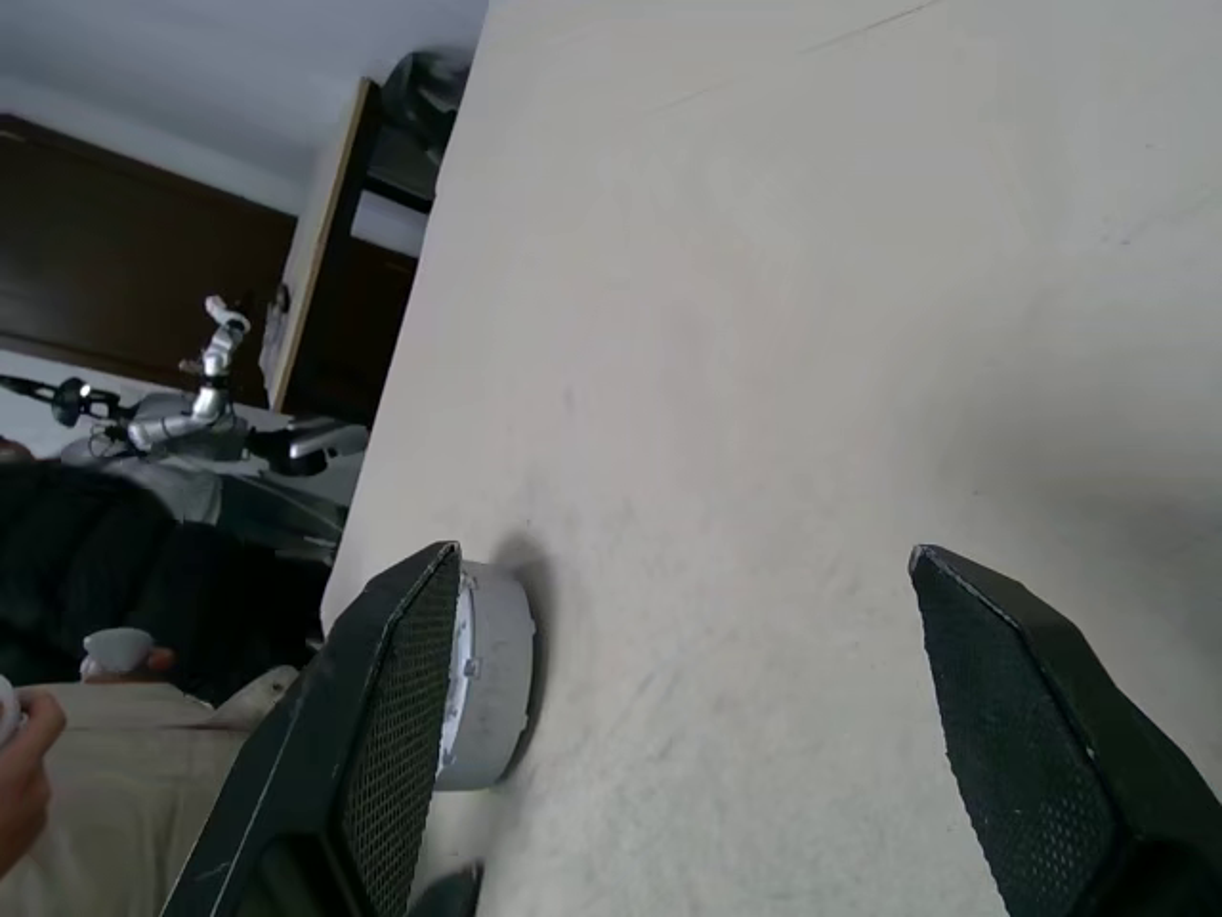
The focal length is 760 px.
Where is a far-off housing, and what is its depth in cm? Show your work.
Pixel: (478, 667)
Opposite edges: (477, 789), (503, 571)
Size in pixels = √((503 − 477)² + (789 − 571)²) = 220 px
Real size ≈ 8.2 cm
Depth = focal length × real size / size in pixels = 760 × 8.2 / 220 = 28.3 cm
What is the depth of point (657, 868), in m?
0.197
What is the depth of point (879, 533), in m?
0.161
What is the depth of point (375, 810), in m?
0.070
